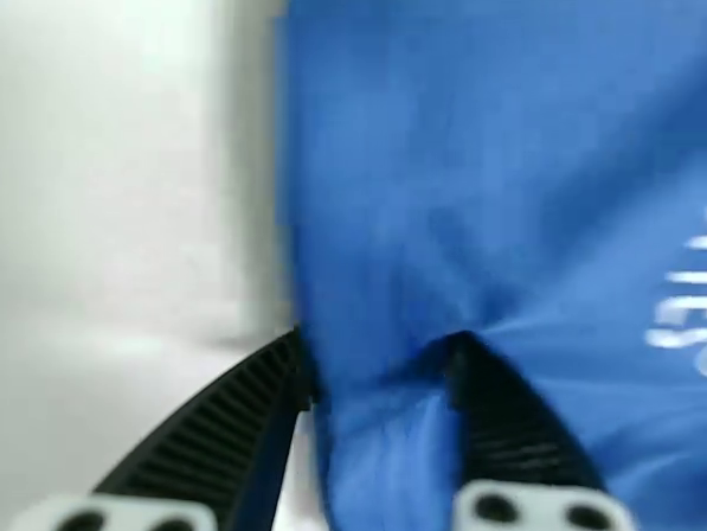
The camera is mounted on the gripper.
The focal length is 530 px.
<question>How far is pixel [160, 473] to pixel [576, 462] in centimetres?</question>
<answer>6.5 cm</answer>
<question>How far is pixel [160, 490] from me, looking through this camera in centimetres?</question>
<answer>8.1 cm</answer>
<question>So how far is pixel [121, 506] from pixel [160, 490] in centimetres?</question>
<answer>0.8 cm</answer>
<question>So how far away from us is pixel [160, 473] in this picture in centimetres?</question>
<answer>8.4 cm</answer>
<question>Taking depth into account, what's the distance between pixel [520, 417] and pixel [219, 503] in centimetres?</question>
<answer>5.2 cm</answer>
<question>From the camera, how far is pixel [121, 506] in centimetres?</question>
<answer>7.4 cm</answer>
<question>What's the z-distance of pixel [520, 417] from the camera in centimetres?</question>
<answer>9.4 cm</answer>
